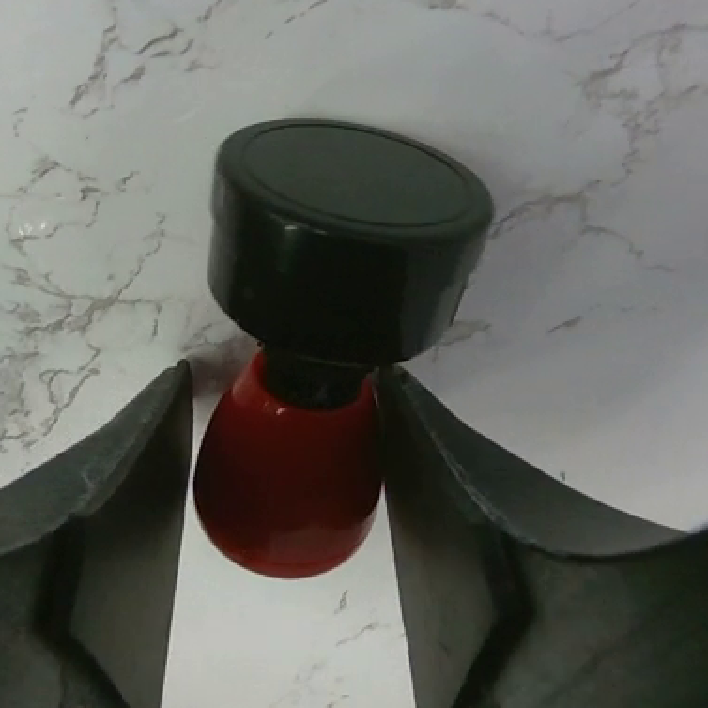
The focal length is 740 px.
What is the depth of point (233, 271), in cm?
11.4
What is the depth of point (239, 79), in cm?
12.2
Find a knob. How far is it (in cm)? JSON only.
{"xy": [348, 228], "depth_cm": 10.3}
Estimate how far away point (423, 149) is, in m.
0.125
